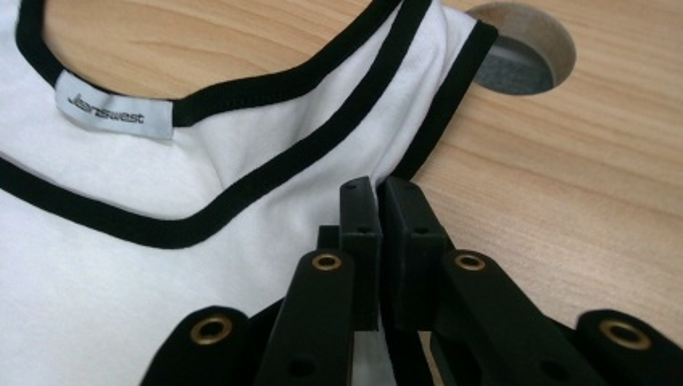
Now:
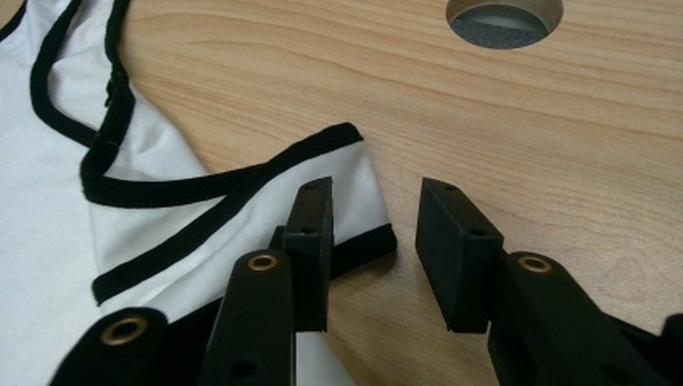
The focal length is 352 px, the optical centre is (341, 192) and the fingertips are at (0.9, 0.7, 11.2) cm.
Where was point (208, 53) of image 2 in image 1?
[156, 59]
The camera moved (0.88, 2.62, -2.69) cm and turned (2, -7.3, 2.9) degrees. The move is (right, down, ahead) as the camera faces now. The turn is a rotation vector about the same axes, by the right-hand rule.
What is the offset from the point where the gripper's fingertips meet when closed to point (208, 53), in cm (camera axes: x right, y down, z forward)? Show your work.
Same point in image 1: (156, 59)
Lens distortion: small
Without the rotation = (156, 59) rotated by (-2, 7.3, -2.9) degrees = (206, 88)
Parallax in y = 88 - 53 = 35 px
Pixels from centre = 88 - 192 = -104 px
Depth = (focal length × move down - pixels from centre × move ahead) / parallax = (352 × 2.62 - (-104) × (-2.69)) / 35 = (922.24 - 279.76) / 35 = 642.48 / 35 = 18.4 cm
Right of the camera = (x - centre x) × depth / focal length = (208 - 341) × 18.4 / 352 = -7.0 cm
Down from the camera = (y - centre y) × depth / focal length = (53 - 192) × 18.4 / 352 = -7.3 cm
Offset = (right, down, depth) - fingertips = (-7.0, -7.3, 18.4) - (0.9, 0.7, 11.2) = (-7.9, -8.0, 7.2) cm
Is that point where the fingertips would close? no
